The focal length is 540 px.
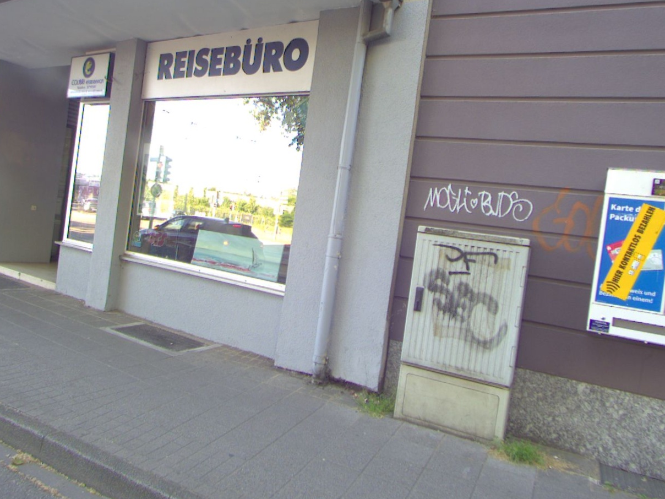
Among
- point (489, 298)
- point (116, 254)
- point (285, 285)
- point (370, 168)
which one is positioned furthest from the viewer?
point (116, 254)

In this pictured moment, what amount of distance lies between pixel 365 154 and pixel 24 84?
6.67 m

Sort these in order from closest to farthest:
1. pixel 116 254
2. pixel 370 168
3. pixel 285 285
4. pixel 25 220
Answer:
pixel 370 168
pixel 285 285
pixel 116 254
pixel 25 220

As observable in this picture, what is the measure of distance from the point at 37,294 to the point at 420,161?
17.5 feet

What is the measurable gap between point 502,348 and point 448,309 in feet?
1.41

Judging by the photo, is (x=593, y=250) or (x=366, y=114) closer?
(x=593, y=250)

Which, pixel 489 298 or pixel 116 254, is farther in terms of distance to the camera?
pixel 116 254

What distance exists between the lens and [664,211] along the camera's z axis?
3.56 m

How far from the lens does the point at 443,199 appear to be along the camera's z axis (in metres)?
4.31

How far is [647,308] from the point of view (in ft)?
11.7

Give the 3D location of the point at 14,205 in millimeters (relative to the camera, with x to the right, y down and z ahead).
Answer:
(-5174, -688, 8395)

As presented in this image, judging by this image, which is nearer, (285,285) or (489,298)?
(489,298)

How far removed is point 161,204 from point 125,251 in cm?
76

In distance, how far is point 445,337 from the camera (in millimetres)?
3953

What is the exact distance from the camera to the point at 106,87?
6.42 m

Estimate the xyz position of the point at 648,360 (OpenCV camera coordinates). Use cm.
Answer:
(206, 70, 380)

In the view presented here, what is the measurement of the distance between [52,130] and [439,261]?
7.57 meters

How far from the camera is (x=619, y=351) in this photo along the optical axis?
384 centimetres

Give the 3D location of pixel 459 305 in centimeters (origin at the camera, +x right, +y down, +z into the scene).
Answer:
(88, 38, 391)

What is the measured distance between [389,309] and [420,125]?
1430mm

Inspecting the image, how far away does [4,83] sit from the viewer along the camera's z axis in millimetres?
7988

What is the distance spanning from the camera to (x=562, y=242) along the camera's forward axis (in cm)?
401

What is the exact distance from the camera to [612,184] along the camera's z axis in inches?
144
